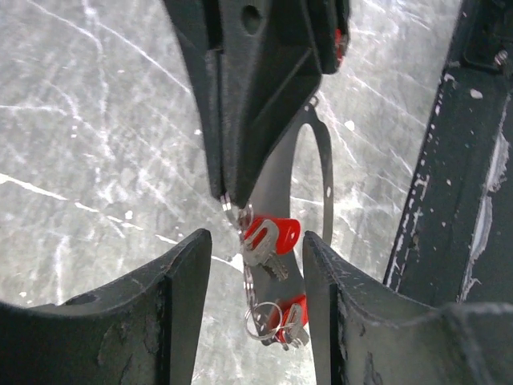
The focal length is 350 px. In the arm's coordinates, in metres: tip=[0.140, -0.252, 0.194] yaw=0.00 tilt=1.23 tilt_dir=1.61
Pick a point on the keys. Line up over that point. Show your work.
Keys: pixel (272, 235)
Where the gripper would land: (264, 249)
Gap right in the image ≈ 0.004 m
Gap up in the image ≈ 0.008 m
Image right, in the arm's axes = (cos(yaw), sin(yaw)) = (cos(0.00), sin(0.00)) = (1.000, 0.000)
Image up, in the arm's axes = (-sin(yaw), cos(yaw)) = (0.000, 1.000)
Move = gap right * image right + gap up * image up = 0.004 * (1.000, 0.000) + 0.008 * (0.000, 1.000) = (0.004, 0.008) m
Goal = tip + move = (0.140, -0.252) + (0.004, 0.008) = (0.144, -0.244) m
Length of the move = sqrt(0.004^2 + 0.008^2) = 0.009 m
Already lined up (within 0.02 m)? 0.009 < 0.02, so yes
